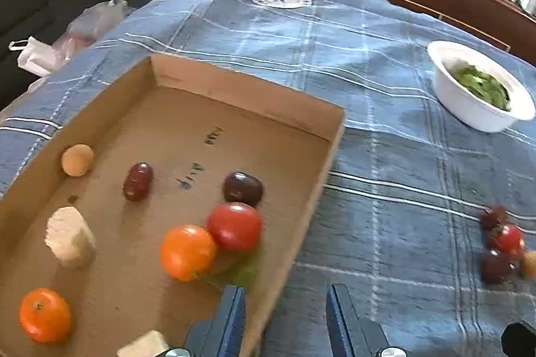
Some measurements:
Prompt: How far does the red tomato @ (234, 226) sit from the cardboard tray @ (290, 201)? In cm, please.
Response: 6.0 cm

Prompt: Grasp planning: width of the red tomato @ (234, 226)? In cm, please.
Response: 3.5 cm

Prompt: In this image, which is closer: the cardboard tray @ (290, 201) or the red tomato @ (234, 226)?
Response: the red tomato

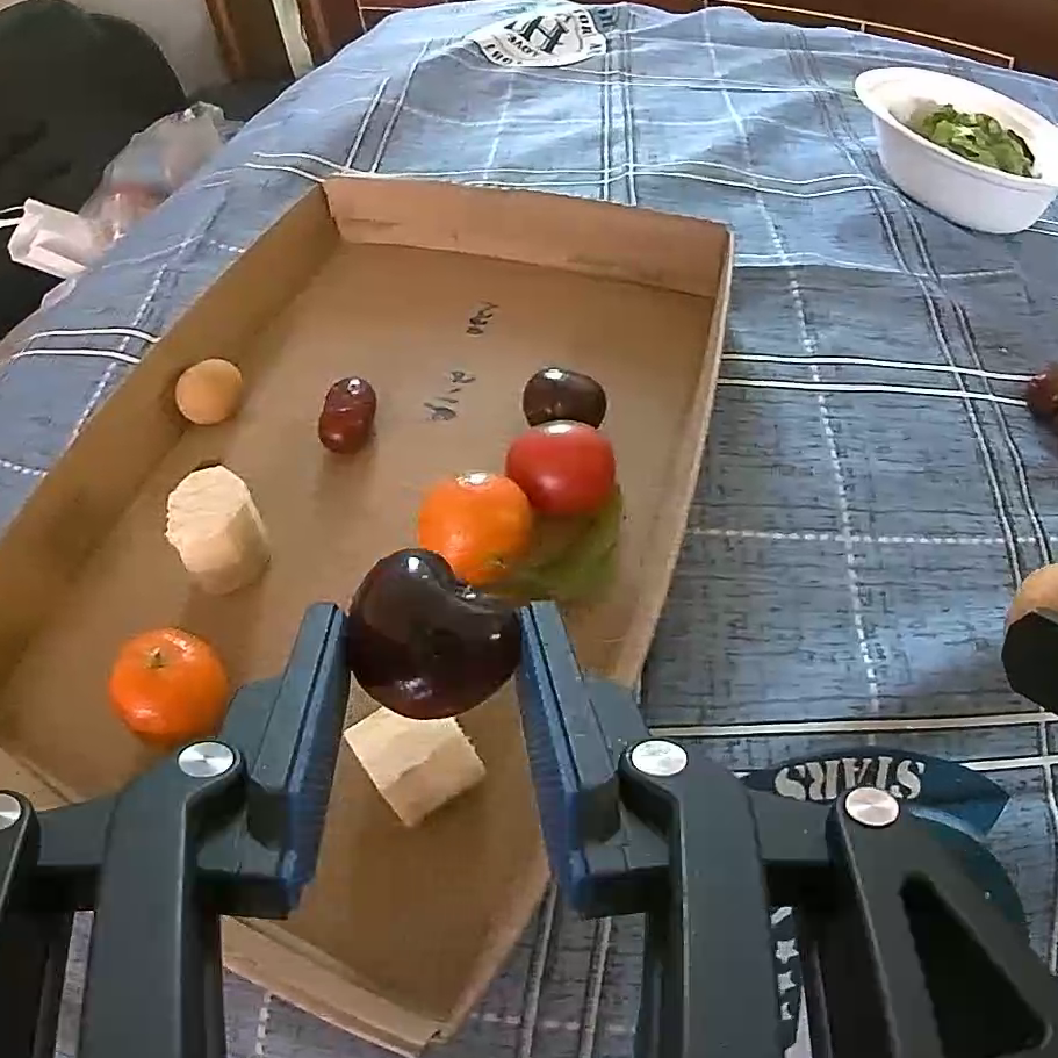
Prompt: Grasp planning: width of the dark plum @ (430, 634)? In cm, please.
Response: 2.9 cm

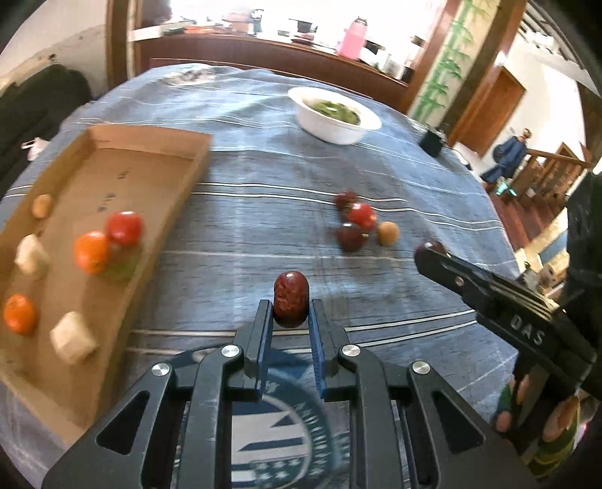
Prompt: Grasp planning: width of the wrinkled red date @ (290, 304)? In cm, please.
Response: 1.9 cm

